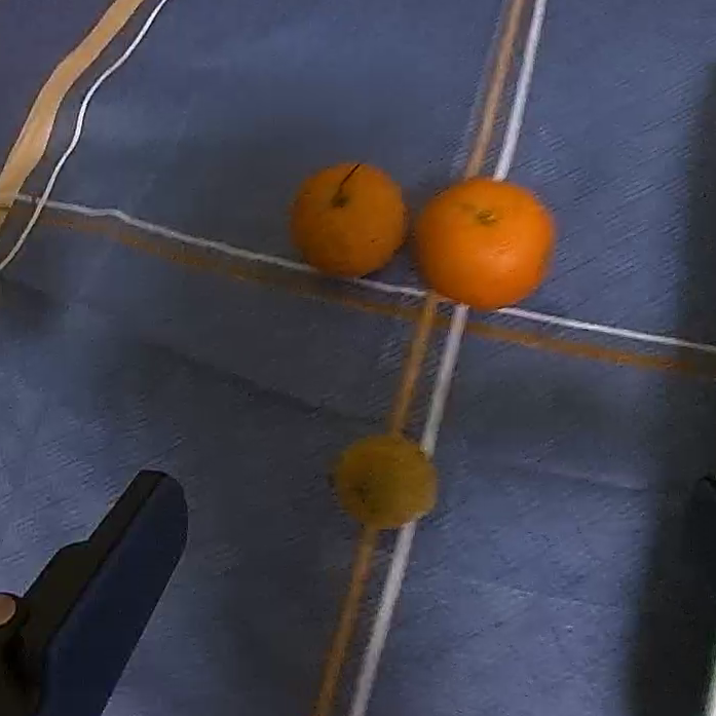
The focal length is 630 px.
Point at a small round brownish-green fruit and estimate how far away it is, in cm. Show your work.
Position in the image: (380, 478)
Edges: (338, 497), (432, 465)
Span in the image = √((432 - 338)² + (497 - 465)²) = 99 px
True span ≈ 2.5 cm
Depth = focal length × true span / span in the image = 630 × 2.5 / 99 = 15.9 cm
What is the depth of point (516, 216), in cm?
16.8
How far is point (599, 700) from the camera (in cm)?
13.3
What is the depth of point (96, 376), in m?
0.198
